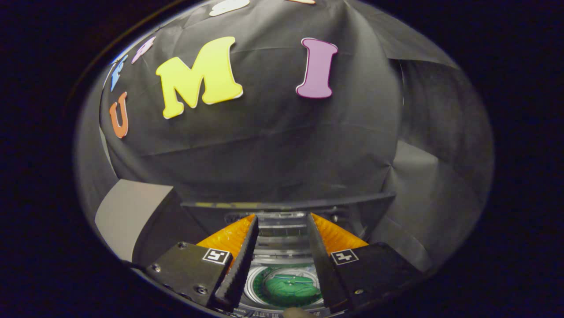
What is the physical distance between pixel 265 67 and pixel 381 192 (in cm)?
75.2

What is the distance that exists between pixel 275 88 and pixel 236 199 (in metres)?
0.629

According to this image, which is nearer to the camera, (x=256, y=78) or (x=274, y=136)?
(x=256, y=78)

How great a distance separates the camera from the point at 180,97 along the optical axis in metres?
0.348

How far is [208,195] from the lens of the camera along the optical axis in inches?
26.35

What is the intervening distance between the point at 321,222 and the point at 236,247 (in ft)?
0.276

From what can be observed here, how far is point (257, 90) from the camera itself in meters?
0.402

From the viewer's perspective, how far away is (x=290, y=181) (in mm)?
658

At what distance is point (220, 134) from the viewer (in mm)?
477

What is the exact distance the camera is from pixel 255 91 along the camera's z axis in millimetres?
403

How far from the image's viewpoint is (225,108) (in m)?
0.421

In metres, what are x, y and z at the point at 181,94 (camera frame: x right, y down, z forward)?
(-0.373, -0.269, 0.342)

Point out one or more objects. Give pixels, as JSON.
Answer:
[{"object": "pale grey panel", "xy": [128, 216]}]

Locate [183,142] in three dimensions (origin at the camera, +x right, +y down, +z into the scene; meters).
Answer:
(-0.421, -0.086, 0.465)

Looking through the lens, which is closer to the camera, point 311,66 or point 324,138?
point 311,66

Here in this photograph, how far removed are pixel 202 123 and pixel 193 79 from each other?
0.194m

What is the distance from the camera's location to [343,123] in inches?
19.31
